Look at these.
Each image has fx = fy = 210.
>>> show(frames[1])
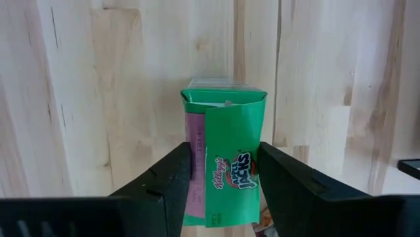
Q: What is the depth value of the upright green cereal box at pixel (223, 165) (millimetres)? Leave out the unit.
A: 102
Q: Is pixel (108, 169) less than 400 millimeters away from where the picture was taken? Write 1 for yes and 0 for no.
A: 1
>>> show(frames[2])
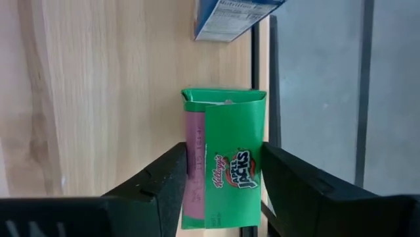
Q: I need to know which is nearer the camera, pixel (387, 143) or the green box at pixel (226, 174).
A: green box at pixel (226, 174)
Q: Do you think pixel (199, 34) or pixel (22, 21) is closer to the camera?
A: pixel (199, 34)
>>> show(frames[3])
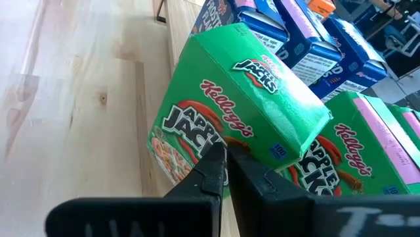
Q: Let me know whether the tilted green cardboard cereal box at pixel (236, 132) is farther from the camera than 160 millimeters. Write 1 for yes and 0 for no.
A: 0
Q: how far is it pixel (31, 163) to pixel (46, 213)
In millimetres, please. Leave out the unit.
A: 44
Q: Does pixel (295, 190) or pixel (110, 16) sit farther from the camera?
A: pixel (110, 16)
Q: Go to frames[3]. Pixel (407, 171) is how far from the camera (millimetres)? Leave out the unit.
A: 111
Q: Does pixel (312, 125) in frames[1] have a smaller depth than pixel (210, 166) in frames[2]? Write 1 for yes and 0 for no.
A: 0
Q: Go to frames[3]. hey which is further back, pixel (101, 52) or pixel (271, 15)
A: pixel (101, 52)
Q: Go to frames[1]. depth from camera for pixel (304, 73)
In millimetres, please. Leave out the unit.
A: 222
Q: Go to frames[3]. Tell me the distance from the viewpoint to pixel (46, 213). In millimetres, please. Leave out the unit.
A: 166
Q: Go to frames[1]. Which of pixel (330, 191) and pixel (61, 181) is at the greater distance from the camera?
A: pixel (61, 181)
